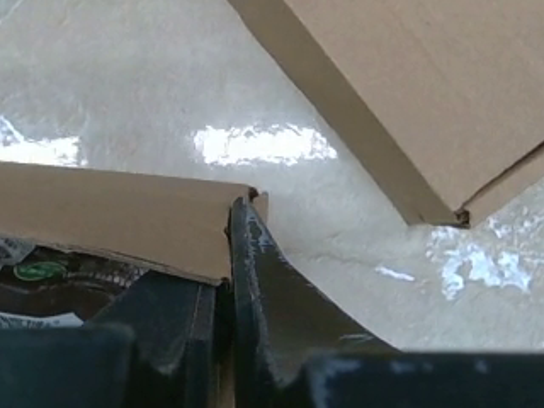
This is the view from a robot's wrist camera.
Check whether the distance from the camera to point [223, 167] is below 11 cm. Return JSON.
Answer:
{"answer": false}
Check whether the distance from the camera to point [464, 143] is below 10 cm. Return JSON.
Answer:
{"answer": false}
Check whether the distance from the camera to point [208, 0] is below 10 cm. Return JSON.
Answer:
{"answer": false}
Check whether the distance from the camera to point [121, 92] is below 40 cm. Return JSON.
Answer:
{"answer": true}
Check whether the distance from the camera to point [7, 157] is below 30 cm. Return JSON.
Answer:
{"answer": true}
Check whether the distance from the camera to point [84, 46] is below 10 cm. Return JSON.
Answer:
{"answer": false}
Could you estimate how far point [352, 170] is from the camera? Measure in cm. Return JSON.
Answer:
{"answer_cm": 23.1}
